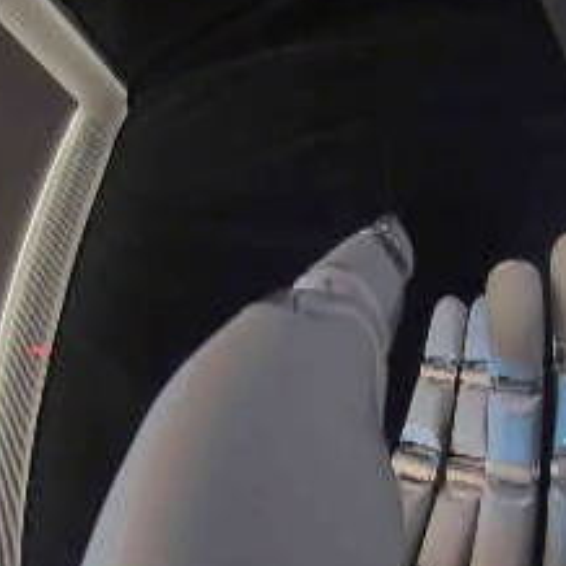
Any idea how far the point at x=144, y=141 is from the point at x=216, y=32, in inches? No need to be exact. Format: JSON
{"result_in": 18}
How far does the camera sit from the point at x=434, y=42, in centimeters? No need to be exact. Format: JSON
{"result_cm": 81}
